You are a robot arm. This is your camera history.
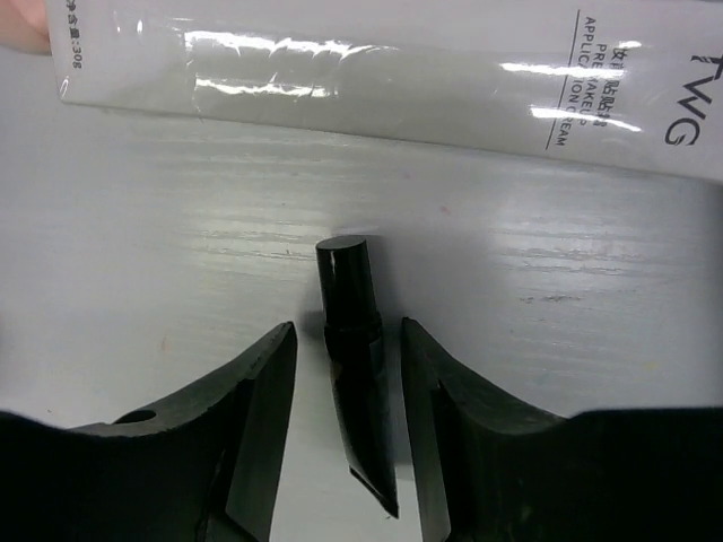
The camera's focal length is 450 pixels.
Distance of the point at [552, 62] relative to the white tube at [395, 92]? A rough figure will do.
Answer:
3 cm
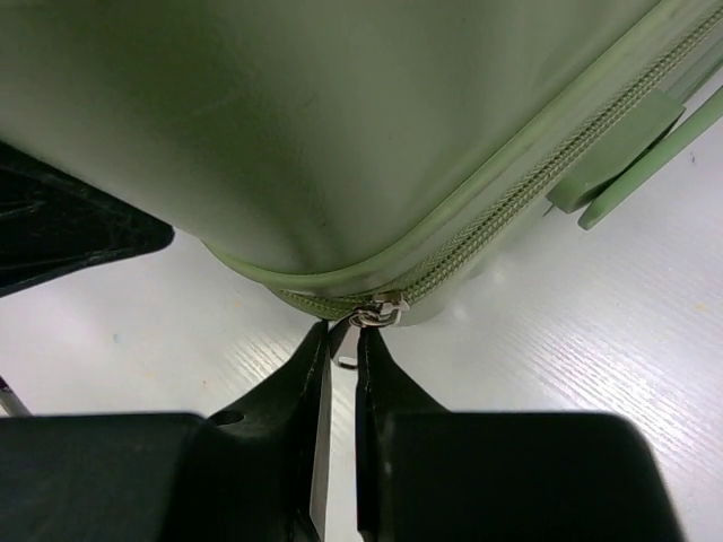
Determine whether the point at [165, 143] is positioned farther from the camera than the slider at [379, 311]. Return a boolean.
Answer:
false
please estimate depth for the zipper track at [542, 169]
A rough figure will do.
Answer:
14 cm
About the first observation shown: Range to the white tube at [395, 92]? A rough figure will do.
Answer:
10 cm
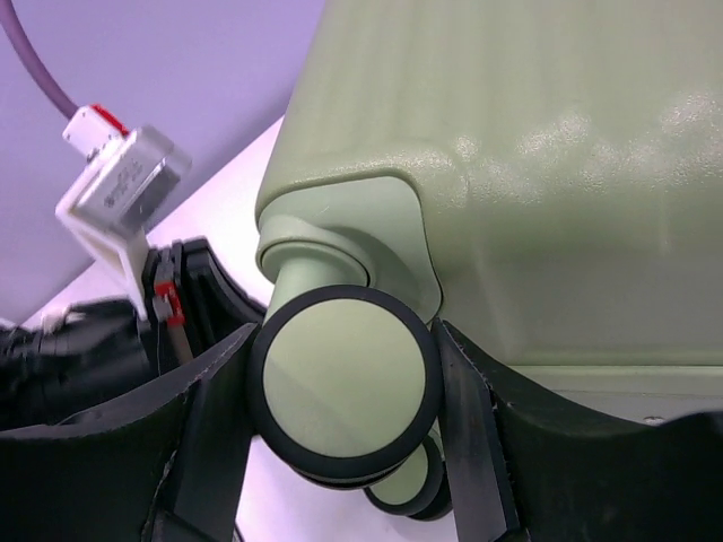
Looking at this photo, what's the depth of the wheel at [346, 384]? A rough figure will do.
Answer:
12 cm
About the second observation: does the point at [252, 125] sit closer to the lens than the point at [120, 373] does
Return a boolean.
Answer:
true
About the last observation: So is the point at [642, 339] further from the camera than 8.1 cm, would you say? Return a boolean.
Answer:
true
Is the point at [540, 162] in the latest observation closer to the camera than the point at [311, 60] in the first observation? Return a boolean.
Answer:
false
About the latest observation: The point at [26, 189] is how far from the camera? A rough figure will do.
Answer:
57 cm
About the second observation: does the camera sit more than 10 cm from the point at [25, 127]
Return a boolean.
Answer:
false
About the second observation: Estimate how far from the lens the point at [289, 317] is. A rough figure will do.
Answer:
25 cm
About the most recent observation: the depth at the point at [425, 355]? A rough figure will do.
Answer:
13 cm
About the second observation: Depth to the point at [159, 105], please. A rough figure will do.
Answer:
6 cm
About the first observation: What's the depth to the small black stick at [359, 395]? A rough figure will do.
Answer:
14 cm
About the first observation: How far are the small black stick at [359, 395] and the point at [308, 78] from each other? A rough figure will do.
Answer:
9 cm
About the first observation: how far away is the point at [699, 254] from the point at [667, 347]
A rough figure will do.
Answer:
3 cm
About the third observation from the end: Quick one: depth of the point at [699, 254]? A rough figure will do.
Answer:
13 cm
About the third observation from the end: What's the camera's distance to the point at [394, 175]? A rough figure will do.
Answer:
13 cm
